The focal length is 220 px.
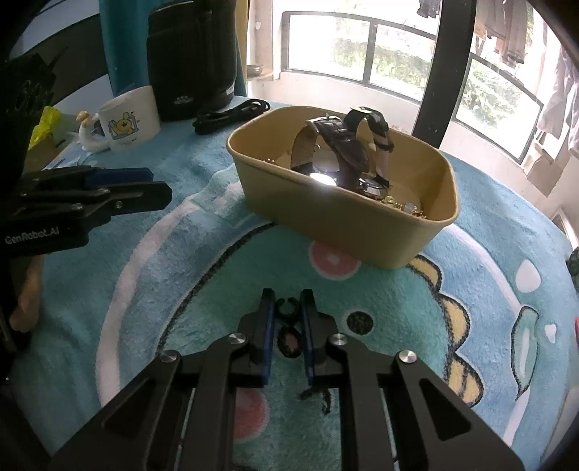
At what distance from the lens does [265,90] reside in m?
1.702

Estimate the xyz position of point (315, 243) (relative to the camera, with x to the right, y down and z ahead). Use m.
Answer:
(0.019, 0.002, 0.150)

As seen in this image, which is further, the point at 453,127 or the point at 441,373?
the point at 453,127

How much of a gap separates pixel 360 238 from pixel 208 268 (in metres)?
0.096

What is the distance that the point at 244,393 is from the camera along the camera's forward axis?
0.301 ft

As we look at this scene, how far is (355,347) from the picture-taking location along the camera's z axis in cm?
6.9

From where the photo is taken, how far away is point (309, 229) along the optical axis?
0.476 feet

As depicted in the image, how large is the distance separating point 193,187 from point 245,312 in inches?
4.96

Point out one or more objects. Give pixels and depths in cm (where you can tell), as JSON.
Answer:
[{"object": "coiled black cable", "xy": [232, 112]}, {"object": "black kettle", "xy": [192, 54]}, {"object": "white cartoon mug", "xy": [129, 121], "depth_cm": 21.3}, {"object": "tan bowl", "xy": [347, 232], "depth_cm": 12.7}, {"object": "small black open ring", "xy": [288, 307]}]

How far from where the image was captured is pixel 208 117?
0.823ft

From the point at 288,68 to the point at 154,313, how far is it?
6.840 feet

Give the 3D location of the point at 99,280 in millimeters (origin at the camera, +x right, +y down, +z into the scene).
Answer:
(-145, 31, 124)

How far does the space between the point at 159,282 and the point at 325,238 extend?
115 millimetres

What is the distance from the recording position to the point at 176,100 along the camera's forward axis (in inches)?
10.24

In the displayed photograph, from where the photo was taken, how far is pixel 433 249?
0.479ft

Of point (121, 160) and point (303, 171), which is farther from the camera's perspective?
point (121, 160)

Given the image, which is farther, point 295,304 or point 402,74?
point 402,74

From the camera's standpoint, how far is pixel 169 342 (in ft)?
0.345
